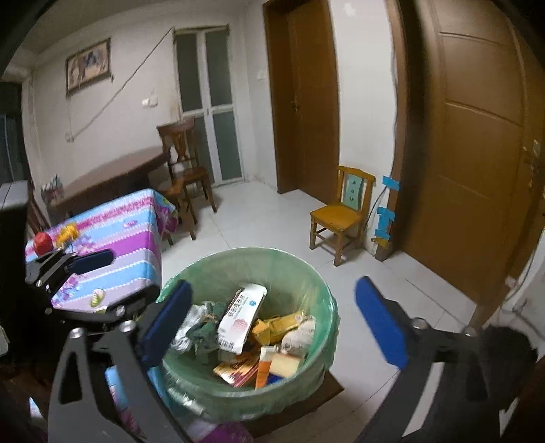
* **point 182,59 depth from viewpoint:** 60 in
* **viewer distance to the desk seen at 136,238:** 15 in
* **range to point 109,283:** 10 in
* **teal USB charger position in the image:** no teal USB charger in this image
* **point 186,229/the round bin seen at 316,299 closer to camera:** the round bin seen at 316,299
